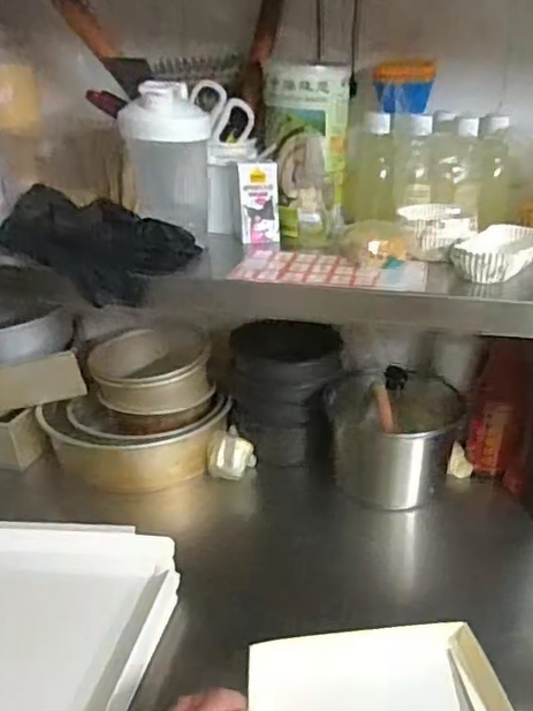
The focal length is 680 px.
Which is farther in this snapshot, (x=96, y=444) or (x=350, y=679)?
(x=96, y=444)

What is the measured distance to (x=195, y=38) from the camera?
987mm

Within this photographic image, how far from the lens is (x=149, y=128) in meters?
0.80

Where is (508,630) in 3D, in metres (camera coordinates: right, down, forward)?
(0.364, 0.416, 0.931)

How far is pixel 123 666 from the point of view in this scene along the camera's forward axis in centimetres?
62.5

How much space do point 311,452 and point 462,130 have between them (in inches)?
18.86

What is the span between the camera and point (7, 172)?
0.90m

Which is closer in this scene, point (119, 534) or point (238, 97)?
point (119, 534)

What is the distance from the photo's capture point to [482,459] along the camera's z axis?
92.5 cm

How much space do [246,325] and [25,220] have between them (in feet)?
0.99

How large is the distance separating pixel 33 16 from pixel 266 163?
345 millimetres

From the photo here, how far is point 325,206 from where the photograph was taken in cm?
86.2

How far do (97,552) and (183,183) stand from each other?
42.4cm

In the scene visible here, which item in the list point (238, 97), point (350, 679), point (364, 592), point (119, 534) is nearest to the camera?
point (350, 679)

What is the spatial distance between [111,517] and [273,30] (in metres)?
0.67

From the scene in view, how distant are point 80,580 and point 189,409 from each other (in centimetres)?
31.4

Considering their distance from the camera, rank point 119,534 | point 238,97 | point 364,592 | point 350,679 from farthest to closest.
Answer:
point 364,592 > point 238,97 > point 119,534 > point 350,679

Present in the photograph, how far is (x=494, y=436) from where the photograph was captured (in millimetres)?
914

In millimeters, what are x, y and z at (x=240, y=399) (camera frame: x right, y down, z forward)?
(-33, 71, 1013)

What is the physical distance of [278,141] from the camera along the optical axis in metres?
0.86

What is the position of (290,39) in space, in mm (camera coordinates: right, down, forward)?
(40, -367, 908)

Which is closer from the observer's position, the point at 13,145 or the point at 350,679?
the point at 350,679

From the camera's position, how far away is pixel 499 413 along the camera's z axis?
0.91 metres
